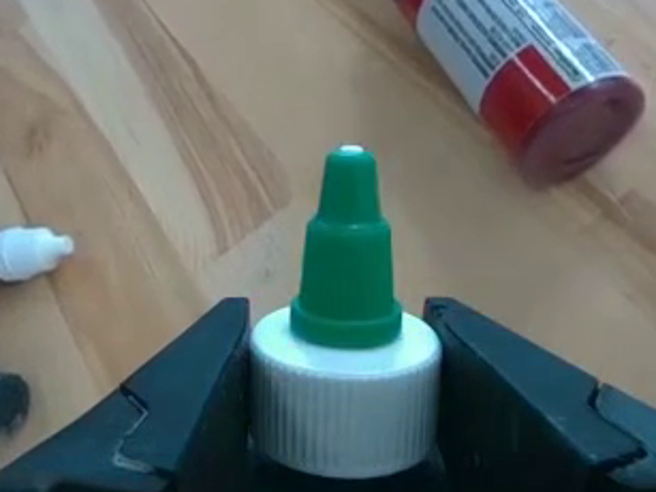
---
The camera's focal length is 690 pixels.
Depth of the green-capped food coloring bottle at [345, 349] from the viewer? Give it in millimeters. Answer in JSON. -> {"value_mm": 91}
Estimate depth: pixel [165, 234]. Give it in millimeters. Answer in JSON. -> {"value_mm": 226}
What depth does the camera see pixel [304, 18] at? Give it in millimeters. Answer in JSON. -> {"value_mm": 248}
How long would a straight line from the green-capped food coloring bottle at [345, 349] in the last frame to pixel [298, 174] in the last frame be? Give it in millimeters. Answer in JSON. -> {"value_mm": 135}
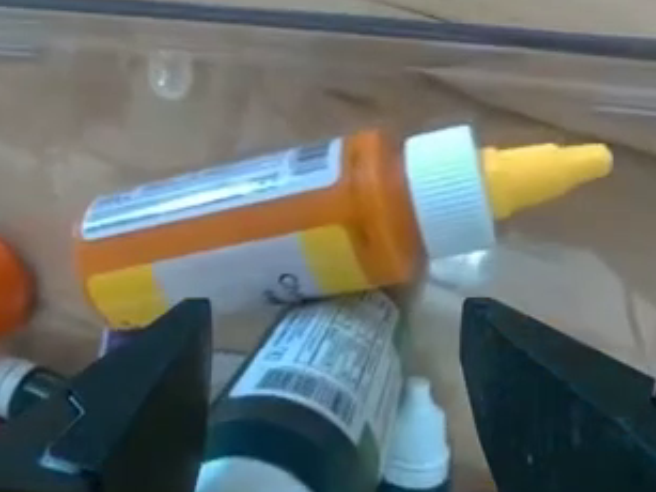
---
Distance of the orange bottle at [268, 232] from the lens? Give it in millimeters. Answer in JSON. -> {"value_mm": 148}
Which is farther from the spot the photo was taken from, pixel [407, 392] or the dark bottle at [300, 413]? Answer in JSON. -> {"value": "pixel [407, 392]"}
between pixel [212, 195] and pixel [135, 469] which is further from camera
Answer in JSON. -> {"value": "pixel [212, 195]"}
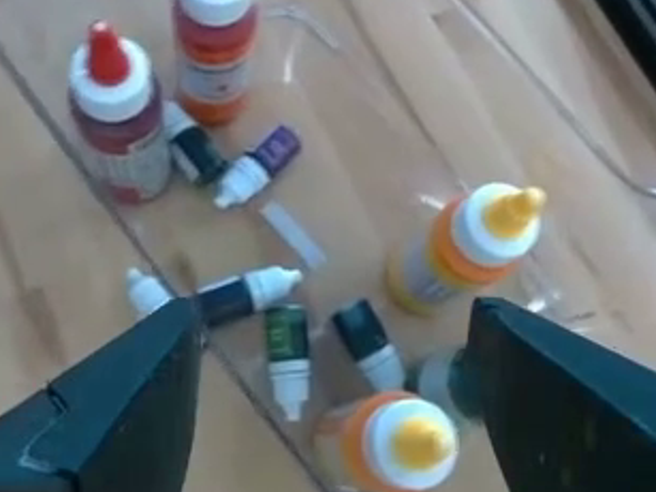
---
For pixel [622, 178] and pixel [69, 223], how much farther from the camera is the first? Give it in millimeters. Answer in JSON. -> {"value_mm": 57}
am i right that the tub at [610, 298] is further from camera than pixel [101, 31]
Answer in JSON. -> {"value": true}
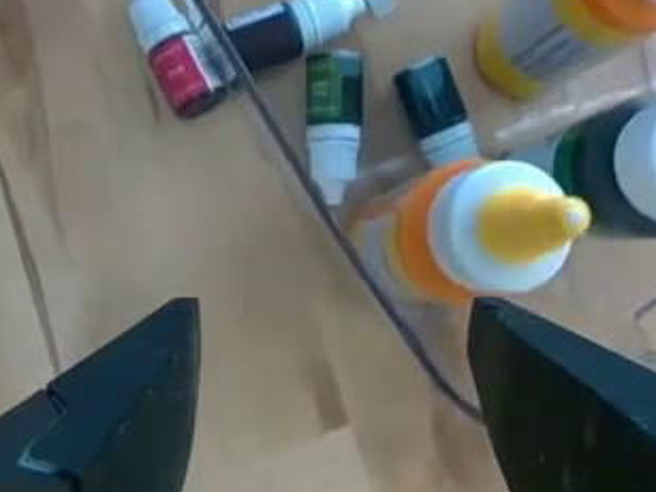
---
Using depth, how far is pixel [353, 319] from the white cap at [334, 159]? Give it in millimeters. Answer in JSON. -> {"value_mm": 55}
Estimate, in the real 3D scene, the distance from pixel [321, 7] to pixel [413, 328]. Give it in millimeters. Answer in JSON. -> {"value_mm": 111}
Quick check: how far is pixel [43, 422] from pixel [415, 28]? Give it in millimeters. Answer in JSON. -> {"value_mm": 212}
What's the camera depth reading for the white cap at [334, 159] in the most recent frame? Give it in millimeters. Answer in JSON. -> {"value_mm": 225}
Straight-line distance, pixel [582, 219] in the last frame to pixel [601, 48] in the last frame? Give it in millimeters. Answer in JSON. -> {"value_mm": 91}
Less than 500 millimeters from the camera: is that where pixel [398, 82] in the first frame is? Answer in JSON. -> {"value": true}
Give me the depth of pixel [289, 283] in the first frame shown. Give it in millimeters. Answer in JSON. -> {"value_mm": 205}
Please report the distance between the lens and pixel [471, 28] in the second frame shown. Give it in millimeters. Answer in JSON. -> {"value_mm": 165}
